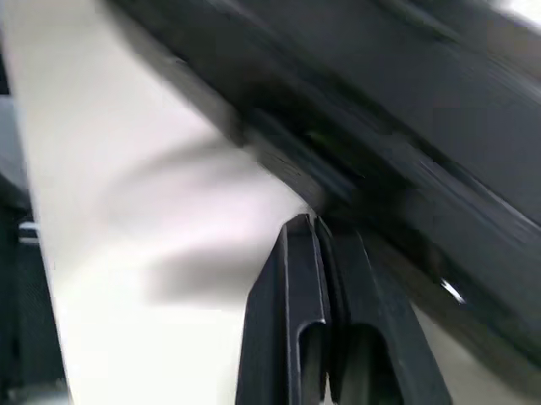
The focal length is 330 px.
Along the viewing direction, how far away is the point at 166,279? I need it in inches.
~4.3in
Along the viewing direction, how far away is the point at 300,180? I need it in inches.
~3.3in
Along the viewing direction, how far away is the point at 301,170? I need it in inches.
~3.1in
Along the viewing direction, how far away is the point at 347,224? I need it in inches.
~2.9in
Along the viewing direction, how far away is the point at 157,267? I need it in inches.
~4.4in
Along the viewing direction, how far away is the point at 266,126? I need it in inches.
~3.2in
